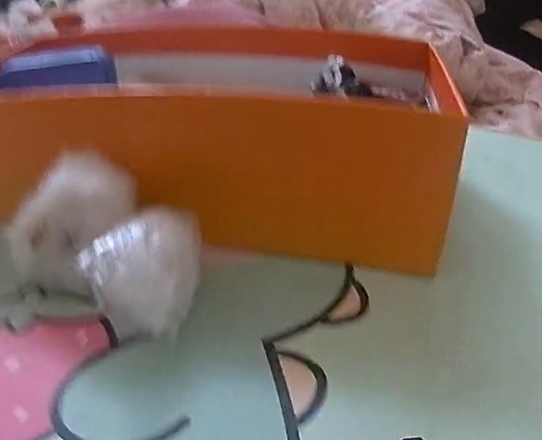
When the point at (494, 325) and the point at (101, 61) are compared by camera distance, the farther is the point at (101, 61).
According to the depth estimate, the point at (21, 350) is 16 cm from the camera.
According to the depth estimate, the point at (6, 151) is 20 cm from the camera.
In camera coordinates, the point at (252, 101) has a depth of 17 cm.
